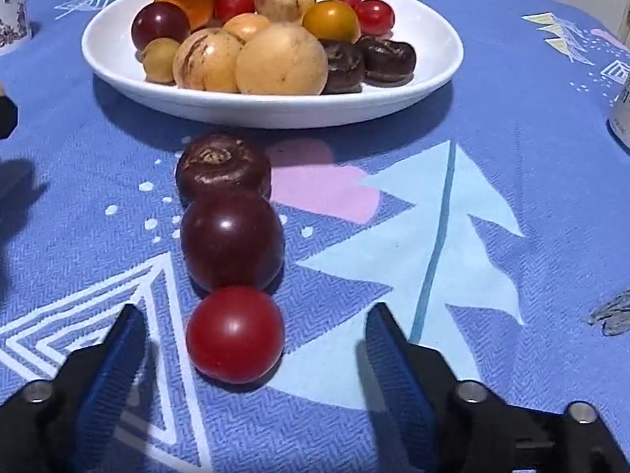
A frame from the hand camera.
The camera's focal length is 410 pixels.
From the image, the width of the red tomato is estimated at 1.2 inches.
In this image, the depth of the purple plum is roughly 5.3 inches.
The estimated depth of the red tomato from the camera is 4.6 inches.
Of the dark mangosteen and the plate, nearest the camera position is the dark mangosteen.
